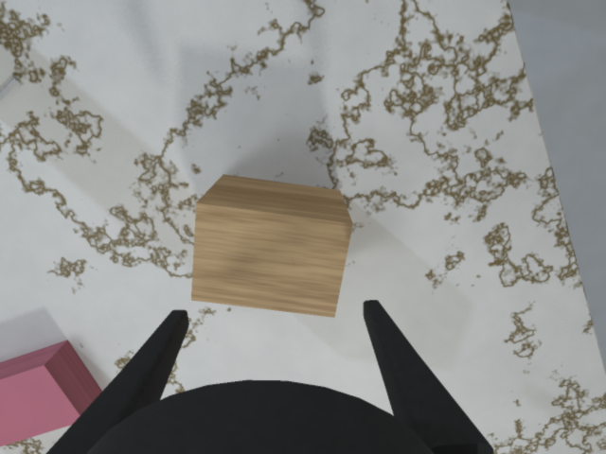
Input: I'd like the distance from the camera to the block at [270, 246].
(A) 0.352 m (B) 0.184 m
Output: (B) 0.184 m
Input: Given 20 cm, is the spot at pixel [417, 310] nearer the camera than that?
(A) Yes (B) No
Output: (B) No
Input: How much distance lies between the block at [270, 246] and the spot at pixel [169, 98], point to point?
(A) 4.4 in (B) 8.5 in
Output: (A) 4.4 in
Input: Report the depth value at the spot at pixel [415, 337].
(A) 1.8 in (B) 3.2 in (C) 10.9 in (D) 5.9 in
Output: (C) 10.9 in
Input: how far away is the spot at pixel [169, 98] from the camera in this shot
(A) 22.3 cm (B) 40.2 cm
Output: (A) 22.3 cm
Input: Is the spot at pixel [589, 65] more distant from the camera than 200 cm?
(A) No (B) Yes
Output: (A) No
